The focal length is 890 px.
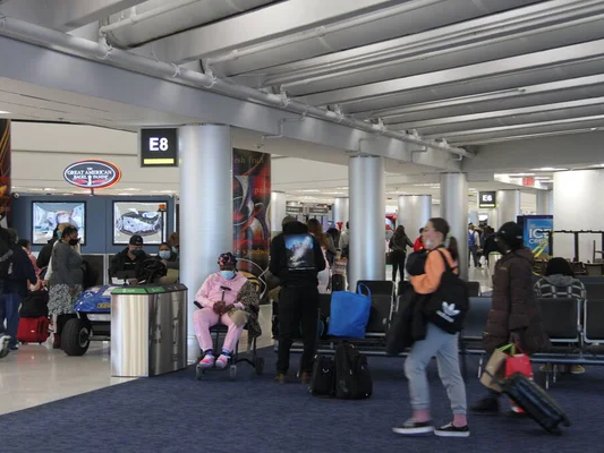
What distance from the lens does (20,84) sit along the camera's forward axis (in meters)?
8.35

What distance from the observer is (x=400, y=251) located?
2299 cm

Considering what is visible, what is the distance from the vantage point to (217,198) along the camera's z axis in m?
11.2

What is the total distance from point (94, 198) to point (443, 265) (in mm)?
9836

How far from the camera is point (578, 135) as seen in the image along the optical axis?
1917 centimetres

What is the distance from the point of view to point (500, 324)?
22.6 ft

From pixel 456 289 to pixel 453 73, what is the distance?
5661 millimetres

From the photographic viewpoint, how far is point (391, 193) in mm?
40189

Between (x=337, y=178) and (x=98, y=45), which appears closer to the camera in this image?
(x=98, y=45)

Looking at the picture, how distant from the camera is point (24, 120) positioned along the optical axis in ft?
77.8

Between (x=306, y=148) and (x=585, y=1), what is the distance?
744 cm

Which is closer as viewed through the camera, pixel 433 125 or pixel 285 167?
pixel 433 125

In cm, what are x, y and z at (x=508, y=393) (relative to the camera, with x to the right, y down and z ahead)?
(154, 125, 665)

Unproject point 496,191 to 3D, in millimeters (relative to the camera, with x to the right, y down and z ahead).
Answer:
(8926, -1583, 40761)

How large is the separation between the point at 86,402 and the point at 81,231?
25.3 feet

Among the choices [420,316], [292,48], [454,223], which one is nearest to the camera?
[420,316]

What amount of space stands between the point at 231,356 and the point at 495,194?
3245 centimetres

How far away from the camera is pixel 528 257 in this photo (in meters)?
6.89

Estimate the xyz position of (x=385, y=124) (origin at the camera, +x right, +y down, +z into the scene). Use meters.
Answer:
(1.46, -1.79, 15.52)

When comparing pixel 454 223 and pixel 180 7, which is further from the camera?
pixel 454 223

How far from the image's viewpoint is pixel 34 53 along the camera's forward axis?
832 centimetres

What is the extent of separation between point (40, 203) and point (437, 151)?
8.72m

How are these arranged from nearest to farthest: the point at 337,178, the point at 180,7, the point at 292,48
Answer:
the point at 180,7 → the point at 292,48 → the point at 337,178
